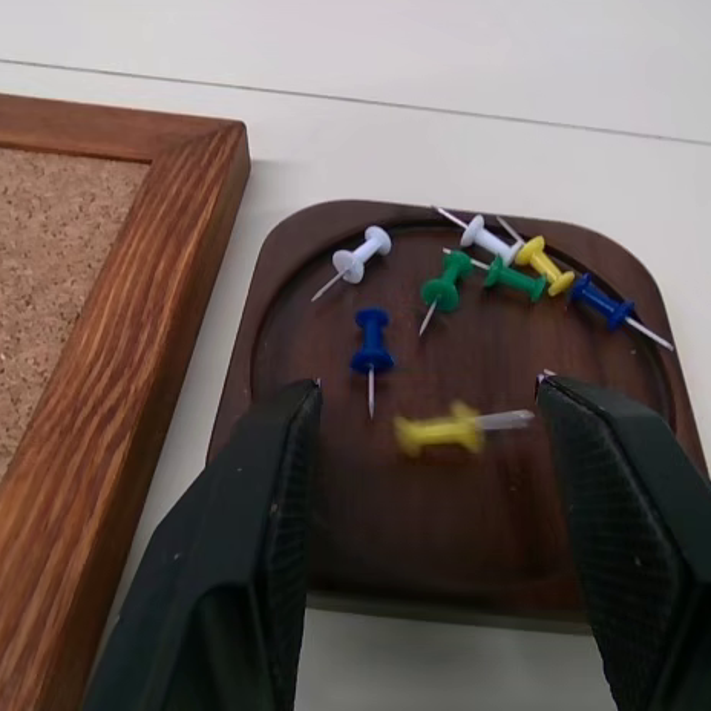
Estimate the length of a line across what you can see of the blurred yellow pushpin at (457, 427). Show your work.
Actual size ~ 2.7 cm
Edges: (395, 432), (529, 422)
Size in the image = sqrt((529 - 395)**2 + (432 - 422)**2) = 134 px
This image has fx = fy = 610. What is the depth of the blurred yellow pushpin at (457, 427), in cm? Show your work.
Distance from the camera = focal length * actual size / size in the image = 610 * 2.7 / 134 = 12.3 cm
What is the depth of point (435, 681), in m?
0.098
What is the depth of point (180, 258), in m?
0.130
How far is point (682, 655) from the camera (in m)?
0.063
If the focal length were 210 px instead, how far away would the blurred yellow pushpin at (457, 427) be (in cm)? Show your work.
Distance from the camera = focal length * actual size / size in the image = 210 * 2.7 / 134 = 4.2 cm
